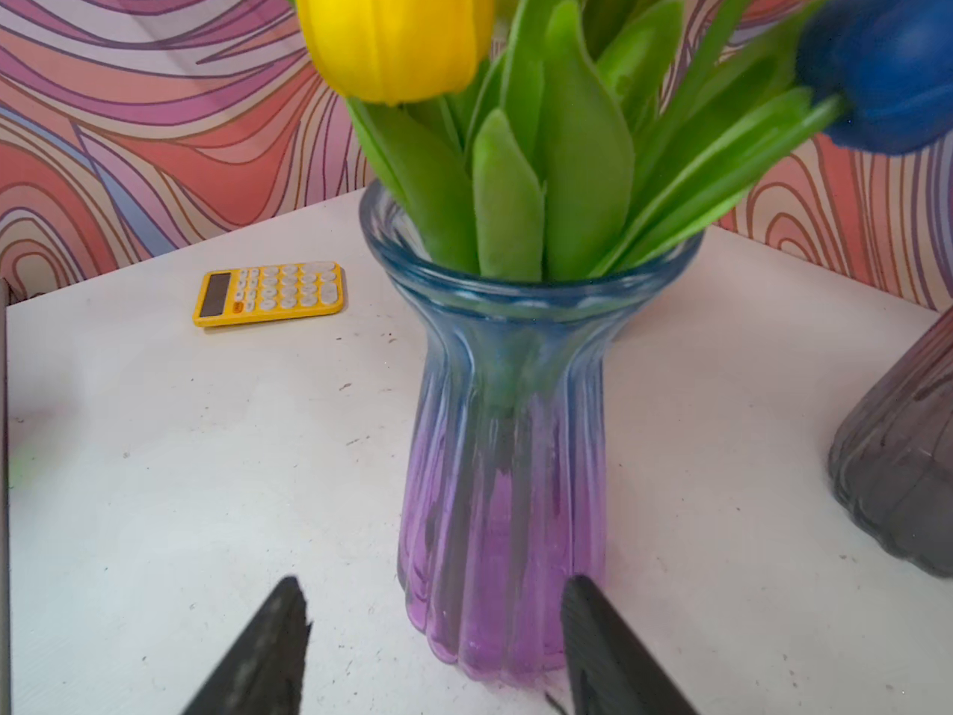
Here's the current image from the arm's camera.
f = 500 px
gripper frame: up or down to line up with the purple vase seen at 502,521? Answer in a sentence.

For pointing at the purple vase seen at 502,521, the required vertical shift in the gripper's own frame is down.

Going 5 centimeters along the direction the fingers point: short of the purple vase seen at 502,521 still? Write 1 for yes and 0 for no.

1

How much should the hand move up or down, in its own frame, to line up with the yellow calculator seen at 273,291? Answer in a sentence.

The TCP, moving up or down in the gripper frame to center on the yellow calculator seen at 273,291, needs to go 11.6 centimeters down.

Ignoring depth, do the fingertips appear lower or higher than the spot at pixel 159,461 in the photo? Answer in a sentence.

The fingertips are lower in the photo.

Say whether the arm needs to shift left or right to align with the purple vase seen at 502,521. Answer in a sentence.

The purple vase seen at 502,521 is positioned to the gripper's right.

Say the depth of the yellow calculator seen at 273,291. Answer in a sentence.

The estimated depth of the yellow calculator seen at 273,291 from the camera is 50.5 centimeters.

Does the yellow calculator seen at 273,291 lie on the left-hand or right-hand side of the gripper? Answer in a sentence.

With respect to the fingers, the yellow calculator seen at 273,291 is located on the left.

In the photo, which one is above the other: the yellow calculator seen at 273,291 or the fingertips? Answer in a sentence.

In the photo, the yellow calculator seen at 273,291 is above the fingertips.

